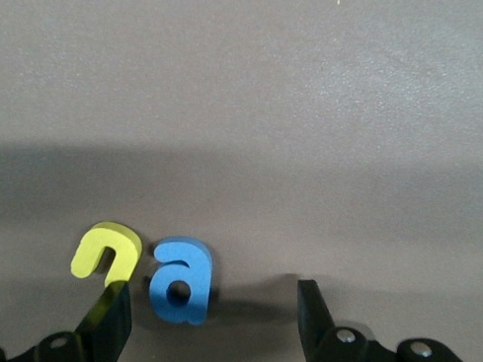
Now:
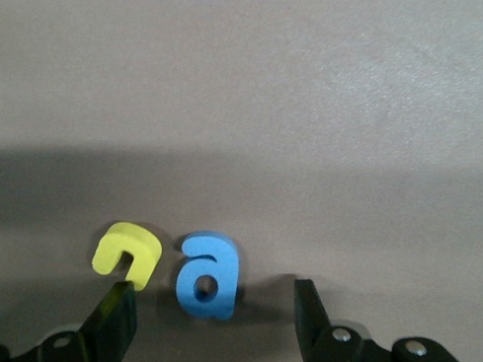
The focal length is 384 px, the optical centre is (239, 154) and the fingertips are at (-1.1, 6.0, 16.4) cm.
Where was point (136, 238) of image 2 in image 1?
[120, 233]
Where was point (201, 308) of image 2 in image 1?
[175, 313]
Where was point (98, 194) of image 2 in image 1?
[83, 192]
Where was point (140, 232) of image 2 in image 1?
[124, 230]
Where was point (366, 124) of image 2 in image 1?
[339, 129]
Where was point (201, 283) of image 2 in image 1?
[174, 288]
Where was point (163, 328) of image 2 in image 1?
[141, 332]
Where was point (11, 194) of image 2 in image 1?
[1, 191]
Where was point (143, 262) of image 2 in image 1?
[125, 262]
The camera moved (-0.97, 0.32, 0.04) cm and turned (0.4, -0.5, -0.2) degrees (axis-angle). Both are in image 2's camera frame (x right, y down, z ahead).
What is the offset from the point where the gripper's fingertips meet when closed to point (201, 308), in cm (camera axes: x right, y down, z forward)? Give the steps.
Same point in image 1: (175, 313)
Lens distortion: small
Without the rotation = (175, 313) rotated by (-0.4, 0.5, 0.2) degrees = (178, 316)
Parallax in x = 178 - 201 = -23 px
Pixels from centre = 178 - 239 = -61 px
Depth = (focal length * move right - pixels from centre * move ahead) / parallax = (384 * (-0.97) - (-61) * 0.04) / (-23) = (-372.48 - (-2.44)) / (-23) = -370.04 / (-23) = 16.1 cm
Right of the camera = (x - centre x) * depth / focal length = (201 - 239) * 16.1 / 384 = -1.6 cm
Down from the camera = (y - centre y) * depth / focal length = (308 - 154) * 16.1 / 384 = 6.5 cm
Offset = (right, down, depth) - fingertips = (-1.6, 6.5, 16.1) - (-1.1, 6.0, 16.4) = (-0.5, 0.5, -0.3) cm
Between the fingers? yes
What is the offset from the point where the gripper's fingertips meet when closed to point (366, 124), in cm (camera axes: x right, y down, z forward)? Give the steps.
Same point in image 1: (339, 129)
Lens distortion: small
Without the rotation = (339, 129) rotated by (-0.4, 0.5, 0.2) degrees = (343, 132)
Parallax in x = 343 - 366 = -23 px
Pixels from centre = 343 - 239 = 104 px
Depth = (focal length * move right - pixels from centre * move ahead) / parallax = (384 * (-0.97) - 104 * 0.04) / (-23) = (-372.48 - 4.16) / (-23) = -376.64 / (-23) = 16.4 cm
Right of the camera = (x - centre x) * depth / focal length = (366 - 239) * 16.4 / 384 = 5.4 cm
Down from the camera = (y - centre y) * depth / focal length = (124 - 154) * 16.4 / 384 = -1.3 cm
Offset = (right, down, depth) - fingertips = (5.4, -1.3, 16.4) - (-1.1, 6.0, 16.4) = (6.5, -7.3, 0.0) cm
Between the fingers? no
